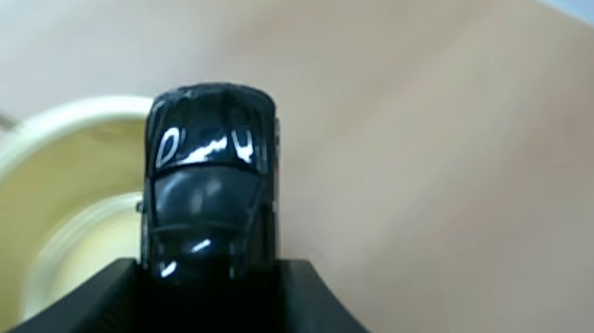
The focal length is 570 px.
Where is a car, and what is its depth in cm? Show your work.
Pixel: (210, 197)
Edges: (140, 256), (275, 257)
Size in the image = sqrt((275 - 140)^2 + (257 - 256)^2) = 135 px
Actual size ≈ 2.8 cm
Distance = focal length * actual size / size in the image = 570 * 2.8 / 135 = 11.8 cm
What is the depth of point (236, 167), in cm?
11.8
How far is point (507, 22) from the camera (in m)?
0.37
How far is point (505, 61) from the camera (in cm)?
35.6
